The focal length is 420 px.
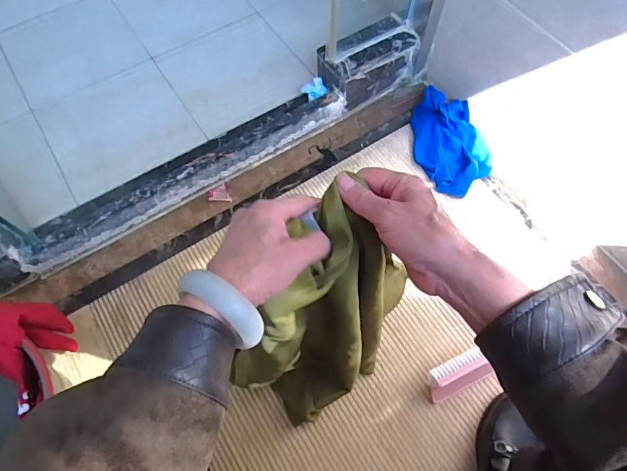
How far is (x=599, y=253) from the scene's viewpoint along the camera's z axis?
0.767 meters

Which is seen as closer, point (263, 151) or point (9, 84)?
point (263, 151)

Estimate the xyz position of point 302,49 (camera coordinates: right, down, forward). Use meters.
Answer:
(-0.028, -0.469, 1.058)

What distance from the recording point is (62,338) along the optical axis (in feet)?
2.110

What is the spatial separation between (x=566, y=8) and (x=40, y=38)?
1230mm

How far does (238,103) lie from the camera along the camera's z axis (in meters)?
0.971

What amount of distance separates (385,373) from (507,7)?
0.658 meters

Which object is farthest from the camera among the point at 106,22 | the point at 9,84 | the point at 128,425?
the point at 106,22

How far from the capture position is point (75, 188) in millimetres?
858

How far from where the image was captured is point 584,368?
0.239 m

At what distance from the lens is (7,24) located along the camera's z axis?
1.154 metres

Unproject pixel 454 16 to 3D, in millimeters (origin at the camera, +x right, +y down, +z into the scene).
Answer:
(282, -437, 839)

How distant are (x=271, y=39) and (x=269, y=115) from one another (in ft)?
0.907

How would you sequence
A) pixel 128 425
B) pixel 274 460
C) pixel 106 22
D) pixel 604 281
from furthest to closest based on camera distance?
pixel 106 22 → pixel 604 281 → pixel 274 460 → pixel 128 425

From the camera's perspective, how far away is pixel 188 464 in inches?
9.22

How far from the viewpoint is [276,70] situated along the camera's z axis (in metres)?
1.026

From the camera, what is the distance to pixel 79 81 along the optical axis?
1034 millimetres

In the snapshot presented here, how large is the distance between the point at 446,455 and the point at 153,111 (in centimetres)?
91.1

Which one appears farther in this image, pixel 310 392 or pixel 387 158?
pixel 387 158

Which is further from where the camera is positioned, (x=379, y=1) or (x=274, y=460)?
(x=379, y=1)

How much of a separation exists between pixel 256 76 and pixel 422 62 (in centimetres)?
39.4

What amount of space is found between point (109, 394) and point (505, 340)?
0.236 metres

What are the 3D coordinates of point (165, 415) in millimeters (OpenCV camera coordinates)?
(-82, 99, 232)
